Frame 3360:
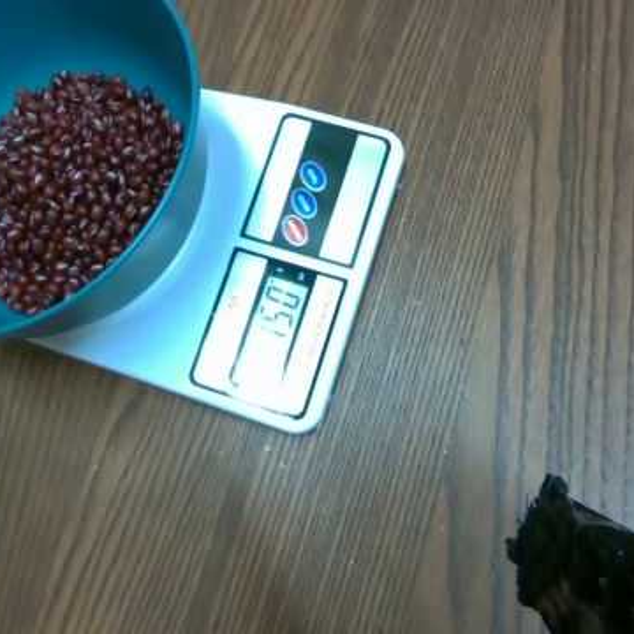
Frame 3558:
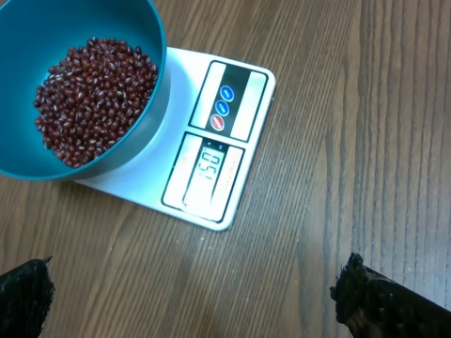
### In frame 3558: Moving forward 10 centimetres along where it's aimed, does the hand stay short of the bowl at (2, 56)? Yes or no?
Yes.

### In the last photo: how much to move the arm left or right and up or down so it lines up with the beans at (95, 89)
Left: 8.8 centimetres, up: 2.0 centimetres.

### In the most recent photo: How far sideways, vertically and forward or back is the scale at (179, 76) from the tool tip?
Left: 1.9 centimetres, up: 2.5 centimetres, forward: 22.4 centimetres.

